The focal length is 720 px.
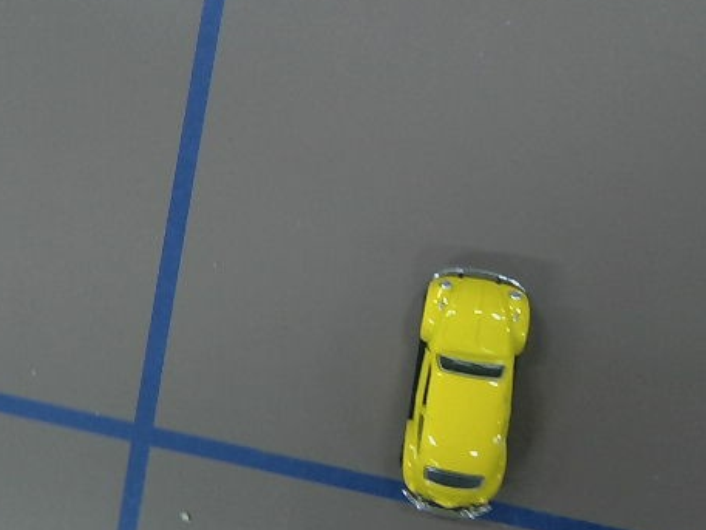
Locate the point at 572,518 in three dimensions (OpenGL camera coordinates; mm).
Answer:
(104, -121, -340)

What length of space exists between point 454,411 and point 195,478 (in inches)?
5.37

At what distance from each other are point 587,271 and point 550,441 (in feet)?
0.270

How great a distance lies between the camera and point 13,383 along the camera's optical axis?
364 mm

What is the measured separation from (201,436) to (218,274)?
0.081 metres

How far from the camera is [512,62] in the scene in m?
0.339

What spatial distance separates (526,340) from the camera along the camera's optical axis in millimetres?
325

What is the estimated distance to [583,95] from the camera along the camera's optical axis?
0.336 metres

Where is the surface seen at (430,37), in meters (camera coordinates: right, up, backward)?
(0.037, 0.108, -0.342)

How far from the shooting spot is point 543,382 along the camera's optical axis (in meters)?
0.340

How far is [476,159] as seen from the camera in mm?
341

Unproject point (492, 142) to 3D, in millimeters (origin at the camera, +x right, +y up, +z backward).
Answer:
(66, 58, -340)

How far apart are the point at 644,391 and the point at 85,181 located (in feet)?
0.950

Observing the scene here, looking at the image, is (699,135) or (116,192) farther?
(116,192)

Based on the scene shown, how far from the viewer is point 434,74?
342mm

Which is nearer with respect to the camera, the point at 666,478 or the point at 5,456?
the point at 666,478

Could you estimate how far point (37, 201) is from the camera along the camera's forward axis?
36.1cm

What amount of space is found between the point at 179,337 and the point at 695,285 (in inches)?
9.73

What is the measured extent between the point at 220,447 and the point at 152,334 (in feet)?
0.215

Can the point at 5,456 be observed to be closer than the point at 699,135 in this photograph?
No

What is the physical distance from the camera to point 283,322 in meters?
0.350
